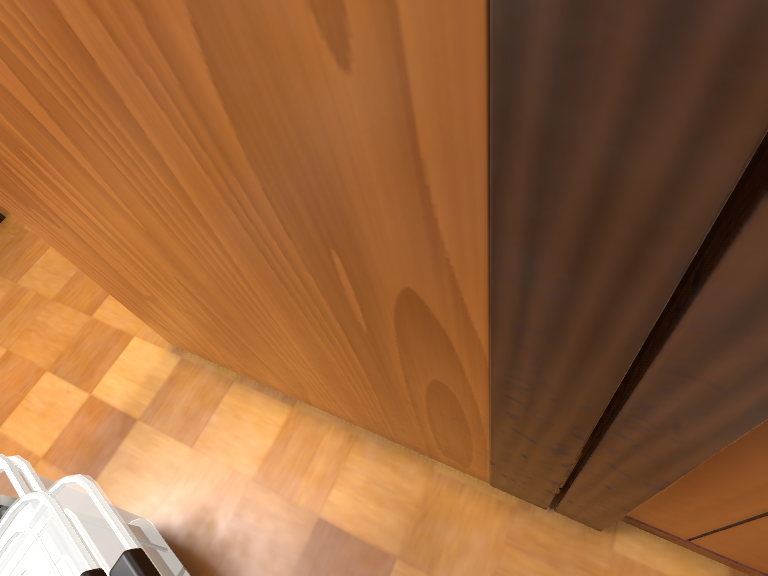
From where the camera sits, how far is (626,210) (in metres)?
0.203

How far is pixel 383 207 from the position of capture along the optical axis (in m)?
0.282

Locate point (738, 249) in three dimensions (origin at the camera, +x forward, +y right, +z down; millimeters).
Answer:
(199, 143, -16)

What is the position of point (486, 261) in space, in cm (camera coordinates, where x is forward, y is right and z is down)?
(28.1, 5.8, -1.5)

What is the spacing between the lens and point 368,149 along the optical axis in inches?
9.67

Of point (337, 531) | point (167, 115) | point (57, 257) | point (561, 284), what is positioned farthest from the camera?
point (57, 257)

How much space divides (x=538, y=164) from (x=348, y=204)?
0.125m

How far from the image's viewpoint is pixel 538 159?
0.660ft

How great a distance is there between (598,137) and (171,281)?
22.21 inches

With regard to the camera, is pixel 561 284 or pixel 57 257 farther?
pixel 57 257

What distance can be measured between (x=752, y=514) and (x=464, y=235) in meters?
0.479

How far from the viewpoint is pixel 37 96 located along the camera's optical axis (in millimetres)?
359

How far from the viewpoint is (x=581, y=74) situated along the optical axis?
0.537 feet

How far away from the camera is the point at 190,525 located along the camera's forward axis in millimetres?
846

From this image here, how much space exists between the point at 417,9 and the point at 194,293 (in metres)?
0.525

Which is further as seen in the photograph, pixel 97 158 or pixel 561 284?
pixel 97 158

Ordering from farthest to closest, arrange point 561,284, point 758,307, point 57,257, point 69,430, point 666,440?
point 57,257 → point 69,430 → point 666,440 → point 561,284 → point 758,307

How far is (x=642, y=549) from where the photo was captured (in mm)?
712

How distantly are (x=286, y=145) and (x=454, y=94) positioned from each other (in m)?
0.113

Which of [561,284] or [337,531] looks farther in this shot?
[337,531]

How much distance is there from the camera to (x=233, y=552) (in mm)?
810

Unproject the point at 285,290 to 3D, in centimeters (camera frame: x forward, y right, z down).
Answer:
(46.6, -9.3, 0.2)

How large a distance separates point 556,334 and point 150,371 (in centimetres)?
94.7
